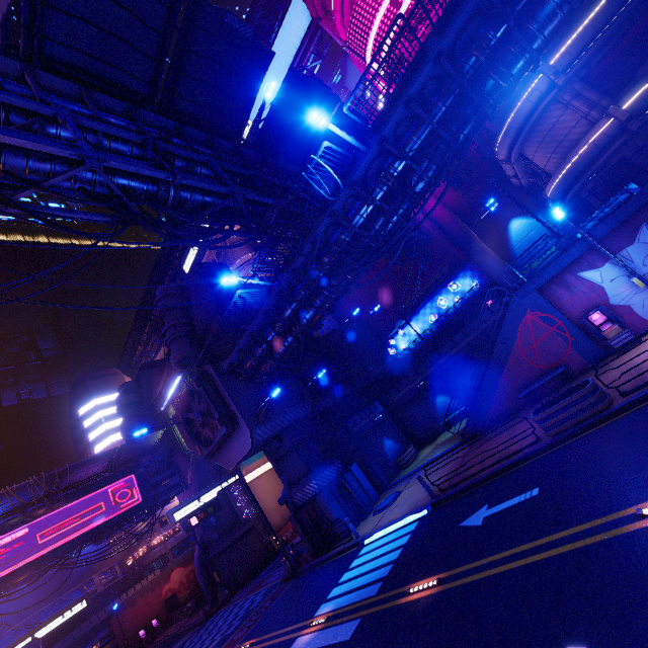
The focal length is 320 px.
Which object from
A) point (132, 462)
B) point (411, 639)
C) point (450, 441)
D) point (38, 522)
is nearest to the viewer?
point (411, 639)

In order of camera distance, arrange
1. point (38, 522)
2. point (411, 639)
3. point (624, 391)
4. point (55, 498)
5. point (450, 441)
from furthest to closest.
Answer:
point (55, 498) > point (38, 522) > point (450, 441) > point (624, 391) > point (411, 639)

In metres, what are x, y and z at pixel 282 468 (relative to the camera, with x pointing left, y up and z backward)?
(2.82, -9.92, -22.27)

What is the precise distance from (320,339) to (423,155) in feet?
68.0

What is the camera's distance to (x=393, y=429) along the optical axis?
27422mm

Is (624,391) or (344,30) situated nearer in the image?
(624,391)

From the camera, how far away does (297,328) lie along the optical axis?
63.5ft

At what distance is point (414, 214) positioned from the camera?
14.3m

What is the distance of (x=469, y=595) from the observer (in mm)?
7305

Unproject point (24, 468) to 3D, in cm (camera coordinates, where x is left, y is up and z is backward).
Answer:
(6360, -3067, -6888)

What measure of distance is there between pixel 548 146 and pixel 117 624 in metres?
66.1

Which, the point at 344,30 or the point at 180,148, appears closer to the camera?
the point at 180,148

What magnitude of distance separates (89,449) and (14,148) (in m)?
63.2

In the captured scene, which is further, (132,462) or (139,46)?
(132,462)

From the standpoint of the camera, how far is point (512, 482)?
10719mm

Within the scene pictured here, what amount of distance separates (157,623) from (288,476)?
40.1 meters

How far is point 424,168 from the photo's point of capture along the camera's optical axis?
13.7 meters

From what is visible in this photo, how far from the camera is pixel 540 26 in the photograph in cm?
1107

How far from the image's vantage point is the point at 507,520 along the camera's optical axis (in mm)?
8898

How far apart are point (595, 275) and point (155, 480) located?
3983 centimetres

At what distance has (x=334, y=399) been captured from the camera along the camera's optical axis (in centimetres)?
2802

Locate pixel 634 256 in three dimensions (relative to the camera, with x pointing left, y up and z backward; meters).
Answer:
(-13.24, 2.87, -13.82)

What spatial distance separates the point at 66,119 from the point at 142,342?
2626 inches
